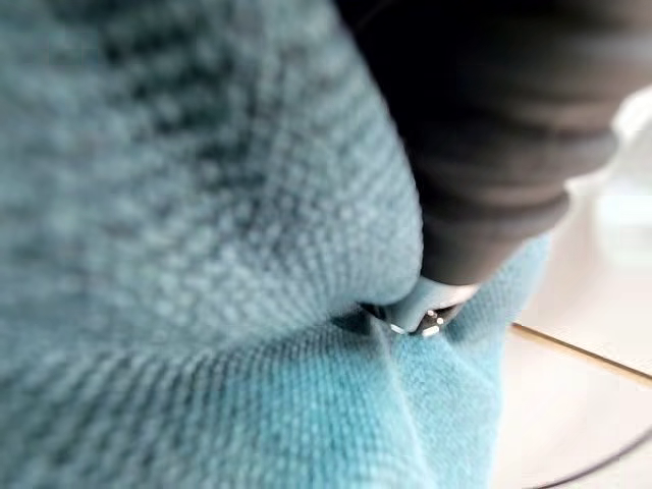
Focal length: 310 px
please estimate depth for the point at (x=608, y=148)
(Unit: centimetres)
Answer:
5.7
What's the distance to the point at (x=409, y=317) from the camera position? (Unit: centimetres)
Answer:
8.4
Has the point at (x=138, y=452) got more than 3 cm of space between it and the camera?
Answer:
Yes
Find the distance between the point at (x=355, y=155) and the camera. (Unit: centimetres)
Answer:
5.5
Report the depth value at the point at (x=471, y=198). (Unit: centimetres)
Answer:
6.2
How far is the point at (x=355, y=155) from the point at (x=138, y=452)? (Unit: centimetres)
Answer:
6.6
